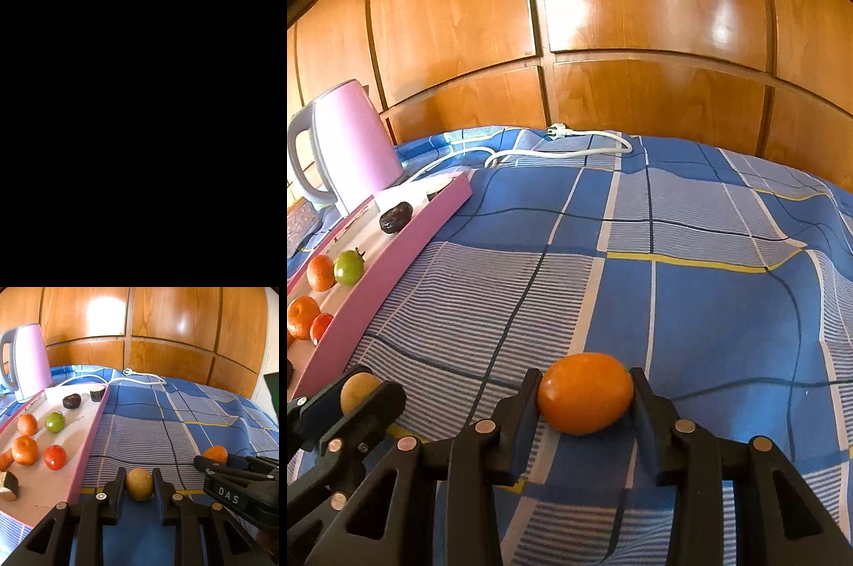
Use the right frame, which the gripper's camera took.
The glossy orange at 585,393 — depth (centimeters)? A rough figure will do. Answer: ~9 cm
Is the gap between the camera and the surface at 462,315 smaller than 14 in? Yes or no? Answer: yes
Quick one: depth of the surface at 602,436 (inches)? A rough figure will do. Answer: ~4 in
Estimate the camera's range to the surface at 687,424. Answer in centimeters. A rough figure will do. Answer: ~7 cm
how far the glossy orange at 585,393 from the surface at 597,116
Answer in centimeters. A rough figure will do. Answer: ~45 cm
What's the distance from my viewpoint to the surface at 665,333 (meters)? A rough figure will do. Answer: ~0.14 m
